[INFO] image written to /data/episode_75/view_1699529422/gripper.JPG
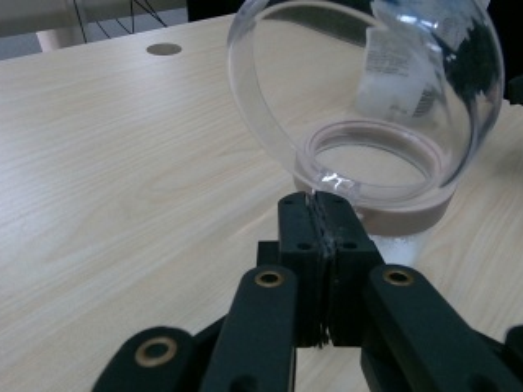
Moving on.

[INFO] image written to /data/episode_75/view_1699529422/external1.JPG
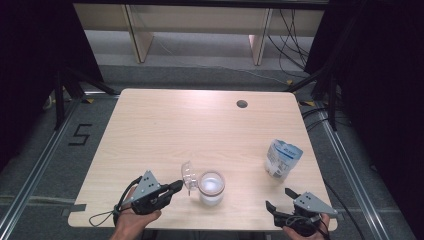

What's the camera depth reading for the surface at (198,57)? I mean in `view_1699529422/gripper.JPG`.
The surface at (198,57) sits about 49.4cm away.

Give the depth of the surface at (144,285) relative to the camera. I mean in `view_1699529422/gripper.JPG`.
About 22.2cm from the camera.

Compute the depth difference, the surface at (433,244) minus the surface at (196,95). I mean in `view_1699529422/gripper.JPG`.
Estimated -15.5cm.

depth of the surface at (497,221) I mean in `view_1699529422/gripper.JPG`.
27.6cm, roughly.

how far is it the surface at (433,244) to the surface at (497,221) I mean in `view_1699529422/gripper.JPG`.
Just about 6.9cm.

